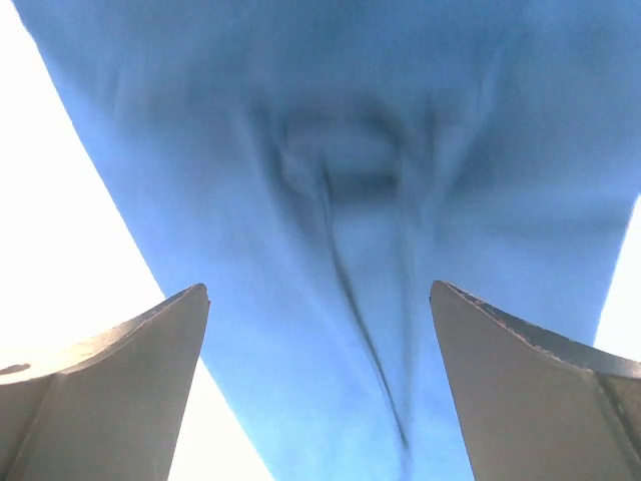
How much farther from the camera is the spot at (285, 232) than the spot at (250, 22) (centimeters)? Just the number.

4.5

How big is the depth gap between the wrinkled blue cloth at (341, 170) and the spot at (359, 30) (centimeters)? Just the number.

2.9

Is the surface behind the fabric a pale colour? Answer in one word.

Yes

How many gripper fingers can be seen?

Two

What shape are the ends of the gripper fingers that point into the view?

Tapered, with narrow tips

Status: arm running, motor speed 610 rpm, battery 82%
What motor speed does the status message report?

610 rpm

